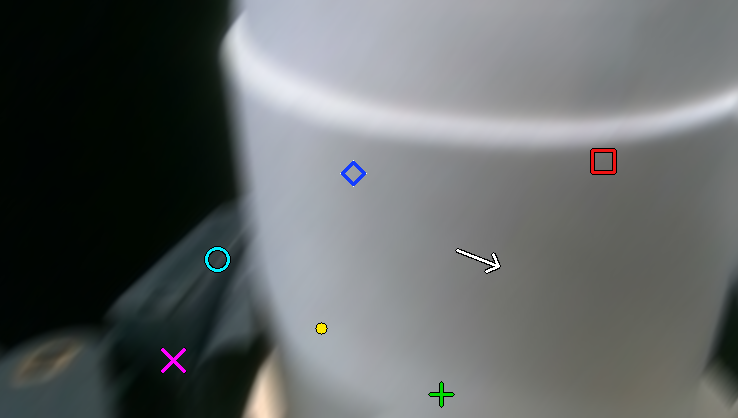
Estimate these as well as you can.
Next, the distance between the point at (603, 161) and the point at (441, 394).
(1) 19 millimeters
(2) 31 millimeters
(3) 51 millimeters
2
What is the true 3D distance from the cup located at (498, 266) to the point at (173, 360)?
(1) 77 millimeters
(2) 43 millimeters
2
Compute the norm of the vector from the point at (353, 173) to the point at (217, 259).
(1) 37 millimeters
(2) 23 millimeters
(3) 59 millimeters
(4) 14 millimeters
1
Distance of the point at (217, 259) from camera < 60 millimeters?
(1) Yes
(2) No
2
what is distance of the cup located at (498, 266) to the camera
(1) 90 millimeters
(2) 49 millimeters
2
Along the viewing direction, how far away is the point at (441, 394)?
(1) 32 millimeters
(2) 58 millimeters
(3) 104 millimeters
2
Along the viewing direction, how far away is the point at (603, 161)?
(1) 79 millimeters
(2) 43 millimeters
2
